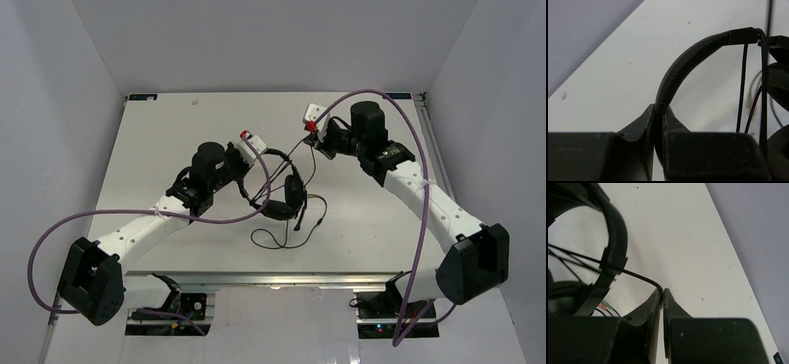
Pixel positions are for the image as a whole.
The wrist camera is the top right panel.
the headband at pixel (678,72) distance from viewpoint ... 11.3 centimetres.
point (738,97) camera depth ... 31.1 centimetres.
measured depth of point (739,122) ... 29.5 centimetres.
